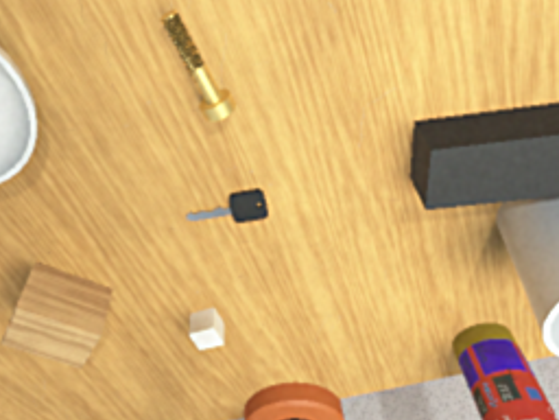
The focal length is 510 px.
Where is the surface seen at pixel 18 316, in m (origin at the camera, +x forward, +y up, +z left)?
(0.320, -0.069, 0.171)

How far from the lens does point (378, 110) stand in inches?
11.73

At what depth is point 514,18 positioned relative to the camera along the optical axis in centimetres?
27.2

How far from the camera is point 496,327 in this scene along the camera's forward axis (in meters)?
0.421

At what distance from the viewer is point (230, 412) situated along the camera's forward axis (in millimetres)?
486

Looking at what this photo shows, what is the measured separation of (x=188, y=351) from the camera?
0.425 meters

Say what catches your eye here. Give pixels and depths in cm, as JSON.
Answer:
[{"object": "key", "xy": [239, 208], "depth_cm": 33.1}, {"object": "bolt", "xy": [197, 66], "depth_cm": 25.7}]

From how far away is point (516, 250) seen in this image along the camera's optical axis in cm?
32.3

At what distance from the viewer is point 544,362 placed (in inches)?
28.97

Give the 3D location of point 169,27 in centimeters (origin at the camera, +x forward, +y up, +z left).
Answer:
(24.3, 9.0, 5.5)

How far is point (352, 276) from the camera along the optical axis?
38.2 cm
